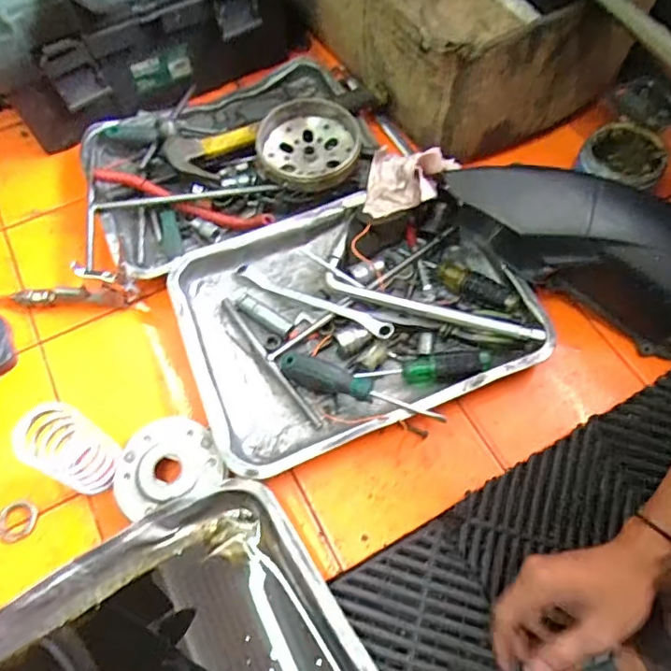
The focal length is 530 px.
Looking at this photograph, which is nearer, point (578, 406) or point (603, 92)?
point (578, 406)

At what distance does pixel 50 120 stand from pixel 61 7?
145 mm

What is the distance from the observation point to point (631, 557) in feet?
1.365

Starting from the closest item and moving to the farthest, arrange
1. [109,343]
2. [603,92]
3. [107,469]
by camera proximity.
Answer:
[107,469]
[109,343]
[603,92]

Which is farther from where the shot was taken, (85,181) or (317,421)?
(85,181)

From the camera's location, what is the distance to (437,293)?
626 mm

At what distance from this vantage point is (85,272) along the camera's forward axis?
625 millimetres

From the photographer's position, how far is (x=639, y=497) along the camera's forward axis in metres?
0.535

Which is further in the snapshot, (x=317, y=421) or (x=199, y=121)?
(x=199, y=121)

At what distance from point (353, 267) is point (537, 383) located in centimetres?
25.1

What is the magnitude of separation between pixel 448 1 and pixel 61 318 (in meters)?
0.601

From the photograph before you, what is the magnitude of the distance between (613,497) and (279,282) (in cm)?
43.4

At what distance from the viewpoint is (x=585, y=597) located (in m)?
0.405

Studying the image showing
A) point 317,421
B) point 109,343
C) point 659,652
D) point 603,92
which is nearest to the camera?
point 659,652

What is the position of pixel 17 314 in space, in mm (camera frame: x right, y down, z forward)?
(-387, -26, 646)

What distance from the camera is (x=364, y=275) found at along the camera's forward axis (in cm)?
62.7

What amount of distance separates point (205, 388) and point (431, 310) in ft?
0.867

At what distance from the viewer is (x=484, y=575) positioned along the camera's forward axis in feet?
1.682

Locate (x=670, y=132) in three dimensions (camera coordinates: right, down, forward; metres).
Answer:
(0.462, -0.281, 0.733)

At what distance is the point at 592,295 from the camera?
597 mm

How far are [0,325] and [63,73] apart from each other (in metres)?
0.344

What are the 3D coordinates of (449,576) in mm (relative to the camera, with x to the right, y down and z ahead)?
(110, 233, 514)

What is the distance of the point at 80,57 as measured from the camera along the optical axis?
0.685m
